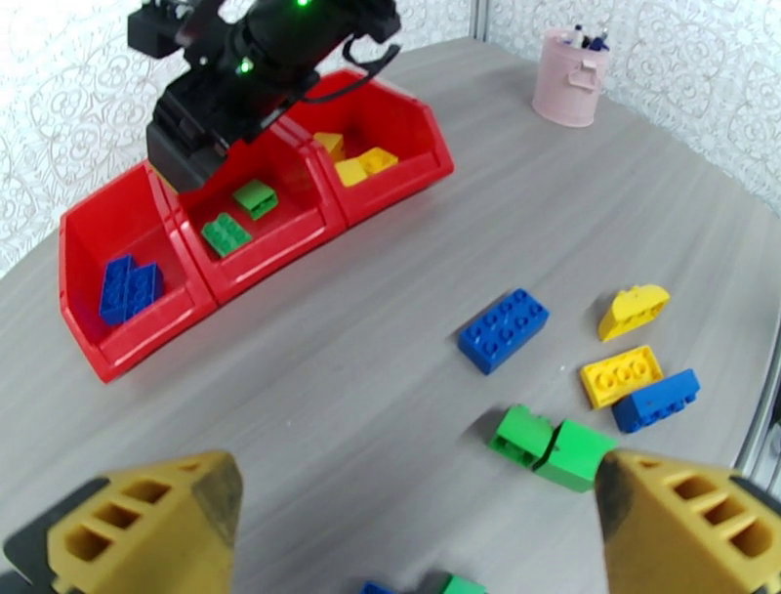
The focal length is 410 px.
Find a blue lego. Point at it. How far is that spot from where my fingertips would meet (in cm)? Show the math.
Where the fingertips would meet: pixel (419, 485), depth ~ 9.0 cm
Blue lego: pixel (506, 326), depth ~ 28.0 cm
Ahead = object depth - fingertip depth = 28.0 - 9.0 = 19.0 cm
Right of the fingertips ~ 6.5 cm
Down from the fingertips ~ -2.0 cm
Distance = sqrt(ahead**2 + right**2 + down**2) = sqrt(19.0**2 + 6.5**2 + (-2.0)**2) = 20.2 cm
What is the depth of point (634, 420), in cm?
23.0
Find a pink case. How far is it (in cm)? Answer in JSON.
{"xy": [570, 75], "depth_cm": 42.7}
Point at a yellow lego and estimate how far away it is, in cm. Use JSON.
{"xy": [636, 306], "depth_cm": 27.6}
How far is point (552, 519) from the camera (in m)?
0.215
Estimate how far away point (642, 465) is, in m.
0.076
